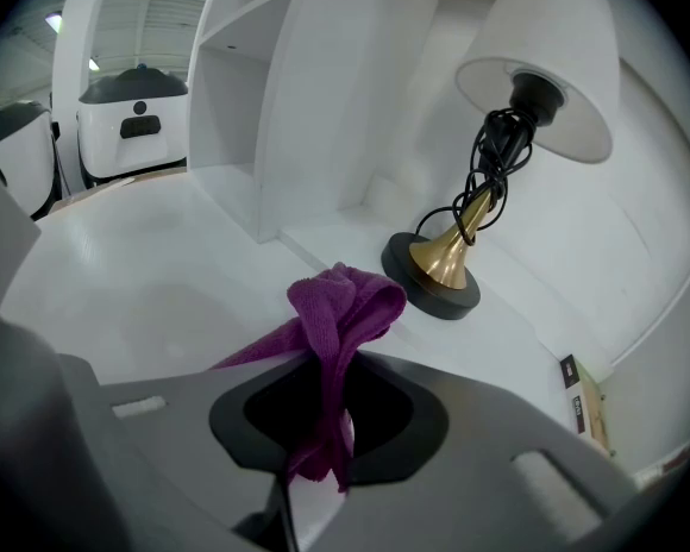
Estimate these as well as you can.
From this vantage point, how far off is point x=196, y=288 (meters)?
0.127

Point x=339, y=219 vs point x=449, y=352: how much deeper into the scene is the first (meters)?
0.107

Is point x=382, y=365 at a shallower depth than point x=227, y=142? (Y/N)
Y

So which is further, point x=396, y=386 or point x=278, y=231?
point x=278, y=231

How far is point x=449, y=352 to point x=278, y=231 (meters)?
0.217

